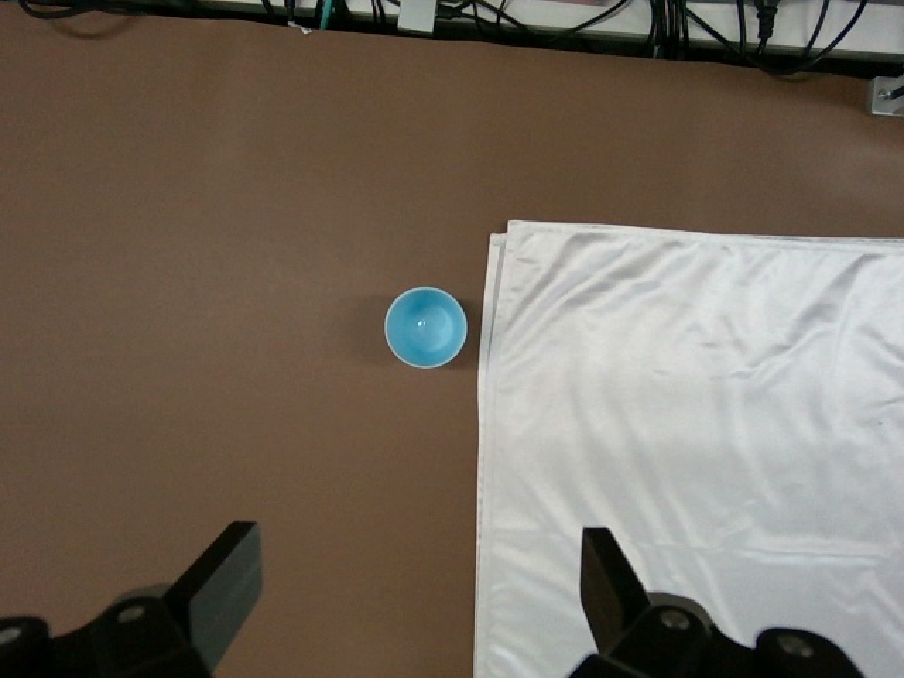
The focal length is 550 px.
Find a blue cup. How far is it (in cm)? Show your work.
Position in the image: (425, 325)
Edges: (384, 327), (466, 327)
Span in pixels = 466 - 384 = 82 px
Actual span ≈ 8.2 cm
Distance from the camera = focal length * actual span / span in pixels = 550 * 8.2 / 82 = 55.0 cm
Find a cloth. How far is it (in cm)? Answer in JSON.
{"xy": [692, 391], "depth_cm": 59.9}
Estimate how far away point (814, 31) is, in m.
0.598
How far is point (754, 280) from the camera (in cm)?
59.7
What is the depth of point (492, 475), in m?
0.599
